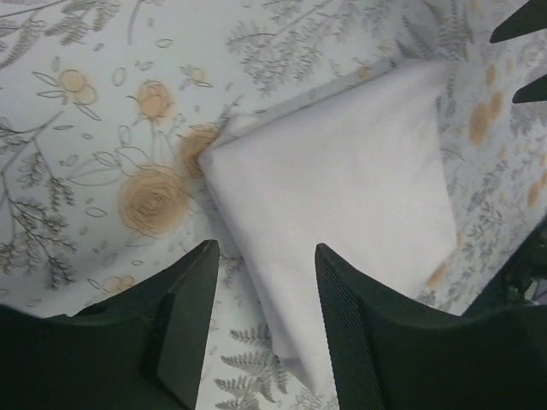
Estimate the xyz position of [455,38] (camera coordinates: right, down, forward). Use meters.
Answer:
(0.183, -0.164, 0.320)

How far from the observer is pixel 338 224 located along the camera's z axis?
23.8cm

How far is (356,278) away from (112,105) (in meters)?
0.15

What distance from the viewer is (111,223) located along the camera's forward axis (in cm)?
18.0

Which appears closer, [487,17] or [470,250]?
[487,17]

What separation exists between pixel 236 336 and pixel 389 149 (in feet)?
0.60

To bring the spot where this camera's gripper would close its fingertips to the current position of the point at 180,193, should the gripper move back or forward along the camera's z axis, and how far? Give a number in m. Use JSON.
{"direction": "forward", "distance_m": 0.049}

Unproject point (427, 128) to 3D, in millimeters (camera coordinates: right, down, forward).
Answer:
(140, -69, 289)

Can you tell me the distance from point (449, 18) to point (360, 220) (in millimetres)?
219

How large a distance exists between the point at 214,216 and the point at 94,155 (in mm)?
77

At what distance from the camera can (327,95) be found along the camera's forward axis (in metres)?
0.24

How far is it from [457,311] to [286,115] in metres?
0.37

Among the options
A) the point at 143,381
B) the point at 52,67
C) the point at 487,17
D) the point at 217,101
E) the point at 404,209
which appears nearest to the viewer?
the point at 143,381

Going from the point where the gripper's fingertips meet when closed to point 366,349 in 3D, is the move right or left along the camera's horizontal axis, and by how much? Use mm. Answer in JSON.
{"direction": "right", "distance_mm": 22}

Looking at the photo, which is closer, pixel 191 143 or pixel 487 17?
pixel 191 143

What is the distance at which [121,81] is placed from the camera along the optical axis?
0.17 metres

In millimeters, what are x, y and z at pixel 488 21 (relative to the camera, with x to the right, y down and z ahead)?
(231, -194, 346)

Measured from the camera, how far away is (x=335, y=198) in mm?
232

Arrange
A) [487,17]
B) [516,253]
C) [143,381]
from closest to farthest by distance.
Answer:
[143,381], [487,17], [516,253]

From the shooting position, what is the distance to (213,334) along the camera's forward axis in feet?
0.75

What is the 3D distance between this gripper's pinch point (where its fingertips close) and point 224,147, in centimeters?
6.8

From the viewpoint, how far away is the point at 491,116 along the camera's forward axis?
387 millimetres

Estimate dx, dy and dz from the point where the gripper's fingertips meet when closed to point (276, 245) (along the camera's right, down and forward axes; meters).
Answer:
(0.007, 0.005, 0.057)

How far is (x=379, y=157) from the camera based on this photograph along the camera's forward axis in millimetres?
255

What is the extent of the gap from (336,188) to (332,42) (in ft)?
0.35

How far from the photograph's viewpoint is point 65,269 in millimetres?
171
